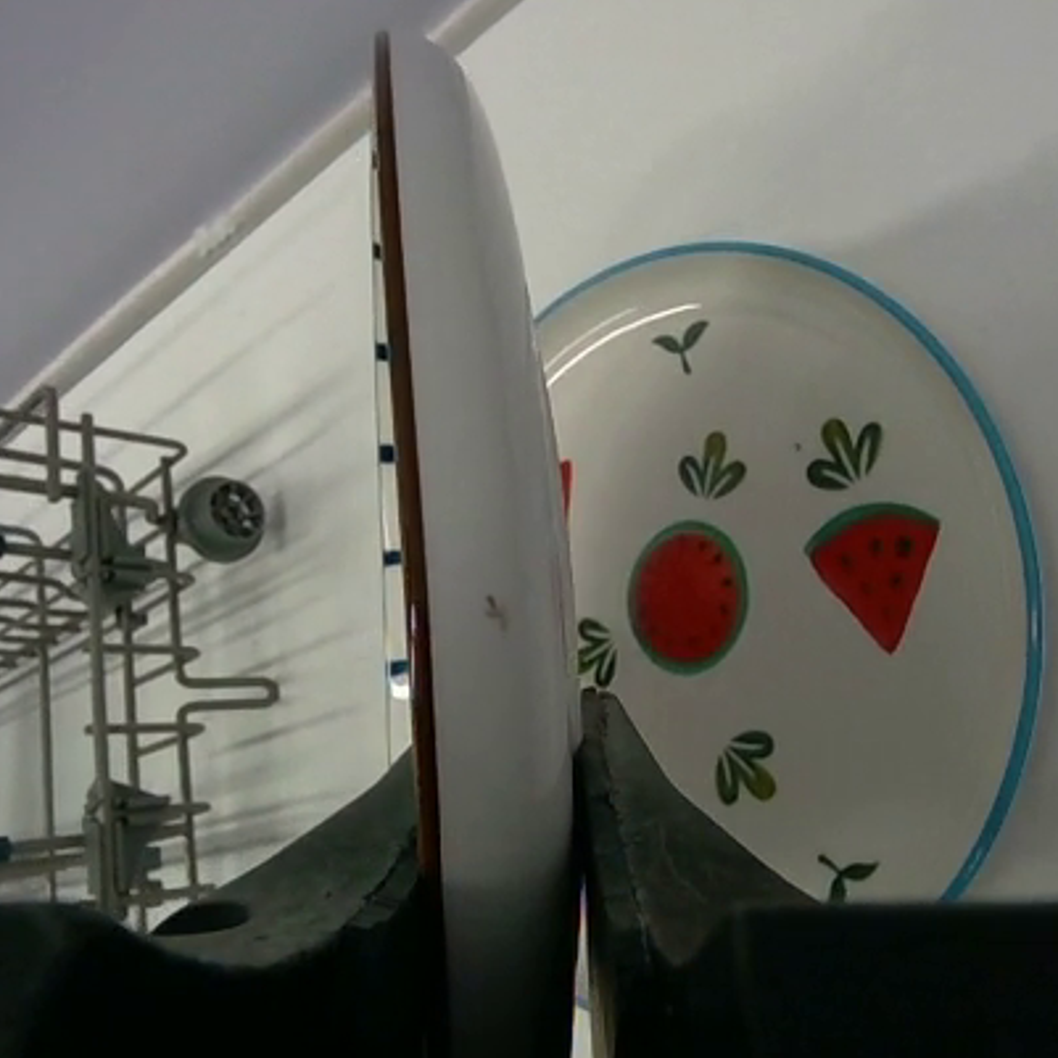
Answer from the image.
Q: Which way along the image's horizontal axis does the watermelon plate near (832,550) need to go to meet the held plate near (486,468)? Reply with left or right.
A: left
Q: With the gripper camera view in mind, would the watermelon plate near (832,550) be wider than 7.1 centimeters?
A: no
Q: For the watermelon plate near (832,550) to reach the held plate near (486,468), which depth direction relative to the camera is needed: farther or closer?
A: closer
